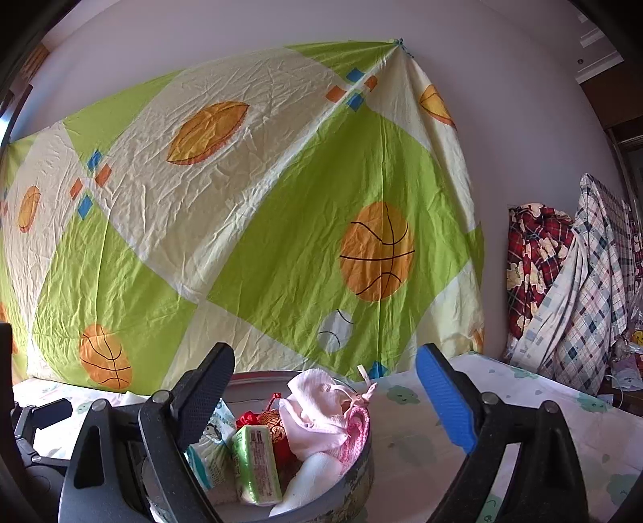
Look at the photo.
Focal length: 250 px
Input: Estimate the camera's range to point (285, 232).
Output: 38.7 centimeters.
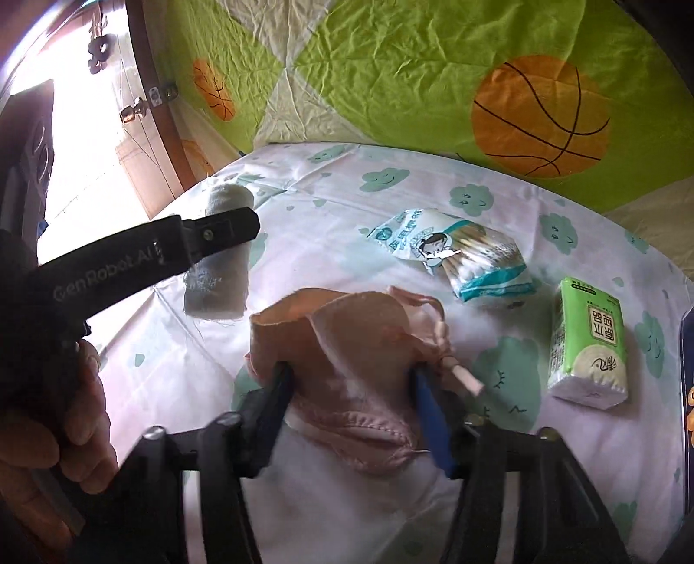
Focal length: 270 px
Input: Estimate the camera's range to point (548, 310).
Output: 13.5 centimeters.
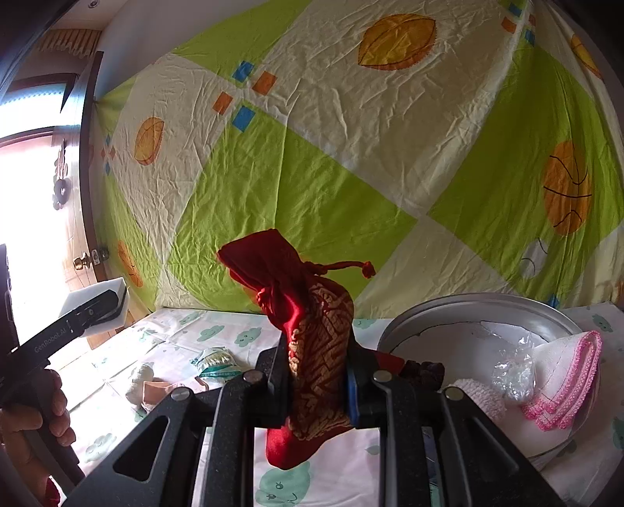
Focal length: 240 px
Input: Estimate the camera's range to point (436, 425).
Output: 6.1 centimeters.
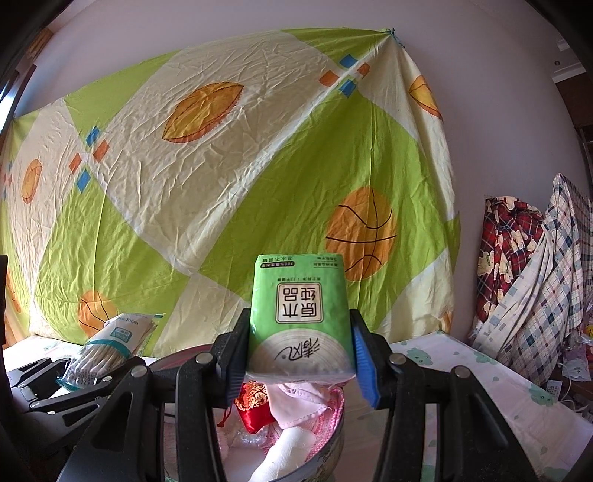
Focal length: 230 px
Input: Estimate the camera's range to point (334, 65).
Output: 37.2 centimeters.
